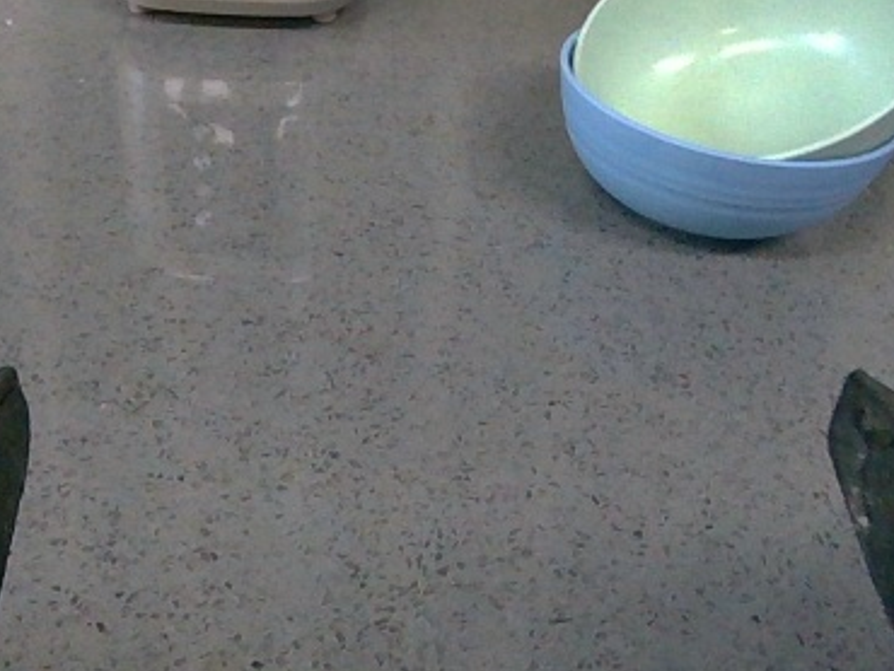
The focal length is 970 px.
Q1. Is the green bowl at pixel x=774, y=42 beyond where the jaws end up after a 0.77 m advance along their pointing direction?
[a] No
[b] Yes
A1. [a] No

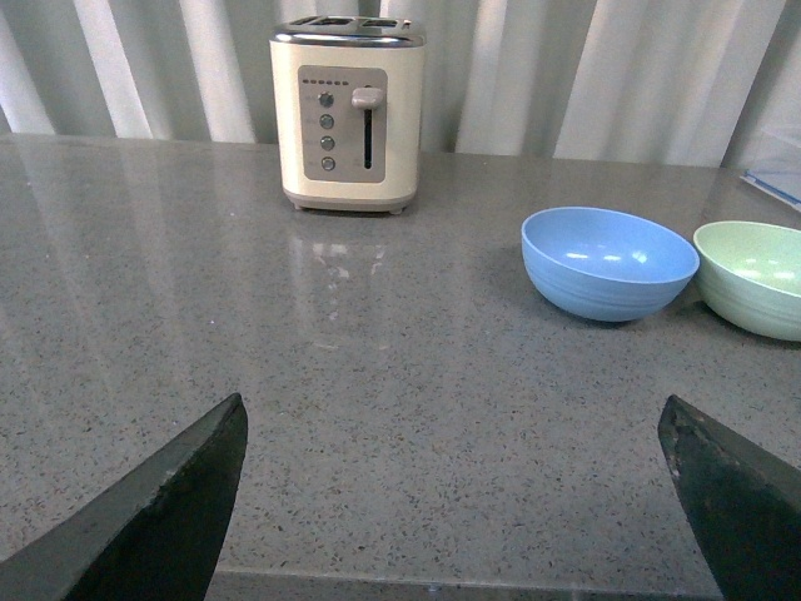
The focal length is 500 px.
Q2. Is the green bowl at pixel x=764, y=309 beyond where the jaws end up after a 0.1 m advance along their pointing direction?
[a] No
[b] Yes
A2. [b] Yes

